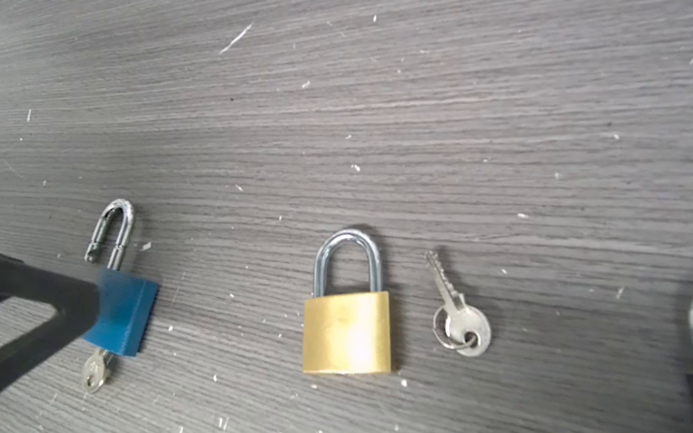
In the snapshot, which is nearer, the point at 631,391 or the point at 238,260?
the point at 631,391

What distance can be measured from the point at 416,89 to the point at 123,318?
6.50 inches

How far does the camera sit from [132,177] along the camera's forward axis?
0.26m

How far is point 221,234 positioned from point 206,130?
0.06 metres

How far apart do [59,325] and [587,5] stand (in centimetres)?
22.3

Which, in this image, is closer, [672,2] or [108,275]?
[672,2]

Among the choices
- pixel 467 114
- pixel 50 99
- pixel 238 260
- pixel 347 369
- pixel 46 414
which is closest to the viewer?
pixel 347 369

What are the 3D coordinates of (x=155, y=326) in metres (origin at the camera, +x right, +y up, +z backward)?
(-0.093, -0.050, -0.219)

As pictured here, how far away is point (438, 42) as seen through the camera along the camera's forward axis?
0.665 ft

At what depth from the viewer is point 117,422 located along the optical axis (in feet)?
0.69

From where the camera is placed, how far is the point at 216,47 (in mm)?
263

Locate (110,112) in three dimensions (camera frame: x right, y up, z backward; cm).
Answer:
(-15.0, 6.2, -28.7)

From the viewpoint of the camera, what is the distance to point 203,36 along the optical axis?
0.890ft

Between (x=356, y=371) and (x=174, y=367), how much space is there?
0.309 feet

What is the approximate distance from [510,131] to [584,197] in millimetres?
35

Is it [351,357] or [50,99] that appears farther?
[50,99]

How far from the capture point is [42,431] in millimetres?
229

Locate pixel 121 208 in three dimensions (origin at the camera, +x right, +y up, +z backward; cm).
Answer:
(-12.5, 0.4, -24.8)

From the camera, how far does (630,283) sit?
0.485 ft

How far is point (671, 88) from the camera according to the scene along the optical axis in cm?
16.0

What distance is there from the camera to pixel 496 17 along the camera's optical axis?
195 mm

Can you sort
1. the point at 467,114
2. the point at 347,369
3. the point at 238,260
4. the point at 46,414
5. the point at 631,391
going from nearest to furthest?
the point at 631,391, the point at 347,369, the point at 467,114, the point at 238,260, the point at 46,414

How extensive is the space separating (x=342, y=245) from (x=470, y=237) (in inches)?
2.02
